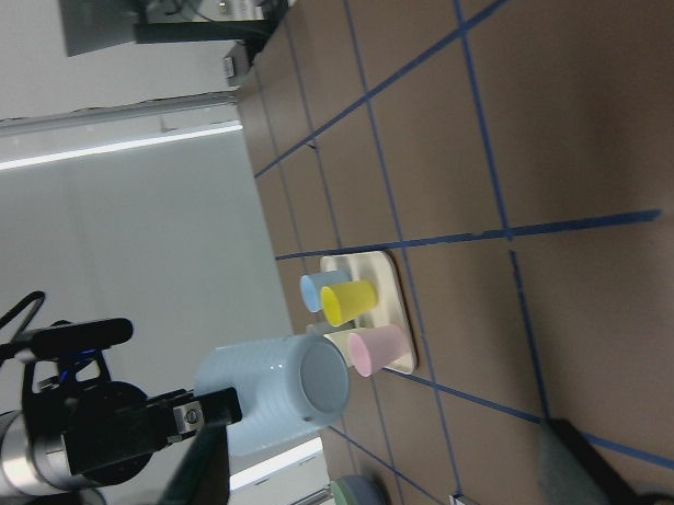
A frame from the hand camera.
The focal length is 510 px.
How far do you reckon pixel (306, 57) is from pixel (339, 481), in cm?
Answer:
85.9
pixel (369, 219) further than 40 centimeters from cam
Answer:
Yes.
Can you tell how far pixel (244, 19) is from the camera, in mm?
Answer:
1059
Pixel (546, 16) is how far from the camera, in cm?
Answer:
45.3
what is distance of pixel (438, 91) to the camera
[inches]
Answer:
23.5
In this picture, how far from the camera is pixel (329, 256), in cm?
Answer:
96.3
